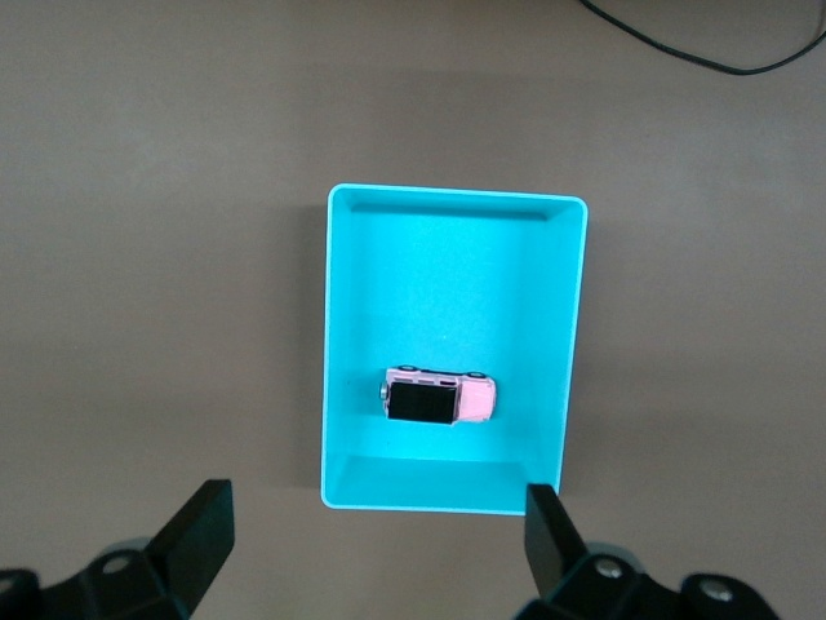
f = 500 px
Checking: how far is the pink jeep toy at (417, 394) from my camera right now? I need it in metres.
Depth: 0.533m.
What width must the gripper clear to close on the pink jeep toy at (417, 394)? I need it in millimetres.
57mm wide.
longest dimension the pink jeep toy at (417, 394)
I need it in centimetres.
My estimate is 12.6cm.
